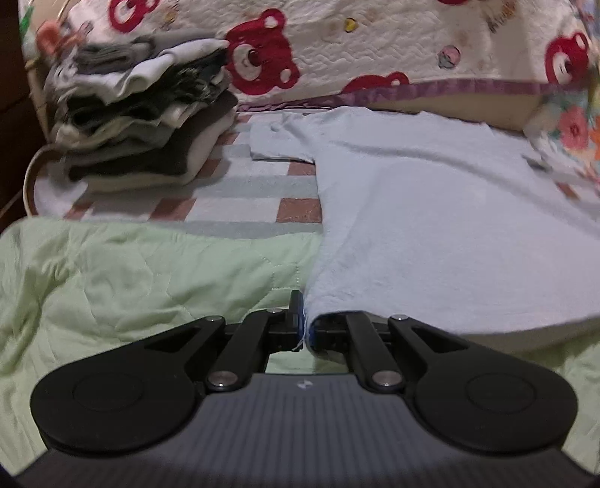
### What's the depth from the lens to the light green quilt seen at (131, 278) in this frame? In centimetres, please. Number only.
26.3

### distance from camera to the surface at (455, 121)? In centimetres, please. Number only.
69.3

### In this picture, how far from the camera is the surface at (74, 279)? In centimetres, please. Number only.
26.5

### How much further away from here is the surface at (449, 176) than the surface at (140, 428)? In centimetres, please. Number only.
41.7

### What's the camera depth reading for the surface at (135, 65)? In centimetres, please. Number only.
29.4

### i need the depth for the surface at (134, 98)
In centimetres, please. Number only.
31.3

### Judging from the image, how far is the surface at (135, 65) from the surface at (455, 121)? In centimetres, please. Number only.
79.8

